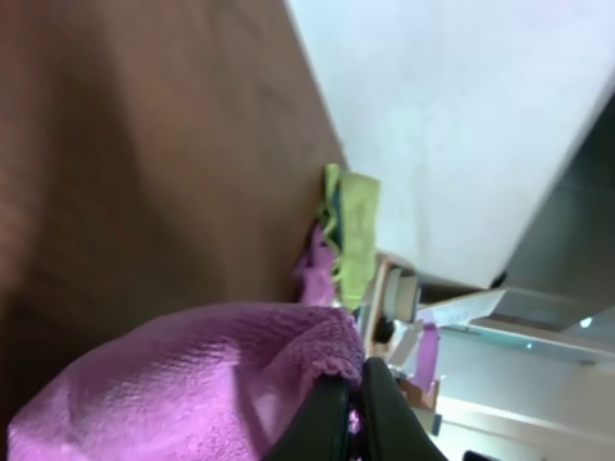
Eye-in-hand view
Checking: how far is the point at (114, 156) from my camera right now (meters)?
0.27

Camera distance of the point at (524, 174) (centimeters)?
70

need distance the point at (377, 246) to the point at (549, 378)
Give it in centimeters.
230

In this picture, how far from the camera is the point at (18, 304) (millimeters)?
227

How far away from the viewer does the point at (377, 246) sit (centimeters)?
128

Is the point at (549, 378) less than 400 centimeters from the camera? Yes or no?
yes

